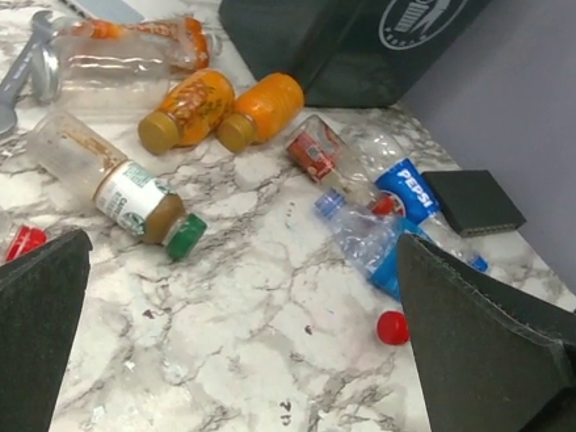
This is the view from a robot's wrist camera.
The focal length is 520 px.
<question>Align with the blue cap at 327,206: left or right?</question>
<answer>Right.</answer>
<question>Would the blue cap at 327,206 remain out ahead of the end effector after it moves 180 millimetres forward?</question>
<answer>Yep.</answer>
